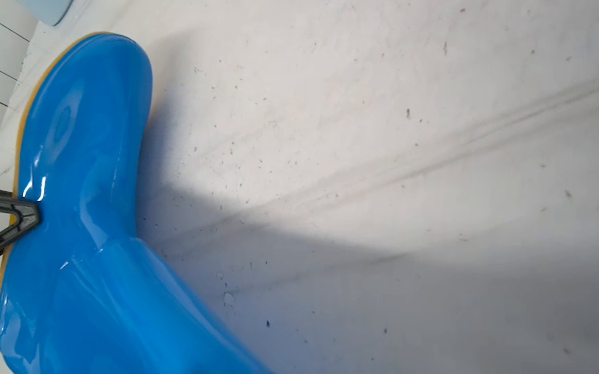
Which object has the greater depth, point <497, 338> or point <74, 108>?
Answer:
point <74, 108>
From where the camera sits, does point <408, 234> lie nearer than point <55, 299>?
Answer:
yes
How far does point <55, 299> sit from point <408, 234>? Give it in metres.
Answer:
0.214
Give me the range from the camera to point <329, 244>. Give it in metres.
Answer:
0.172
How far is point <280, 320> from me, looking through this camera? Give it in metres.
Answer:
0.172
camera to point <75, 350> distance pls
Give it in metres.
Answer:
0.182
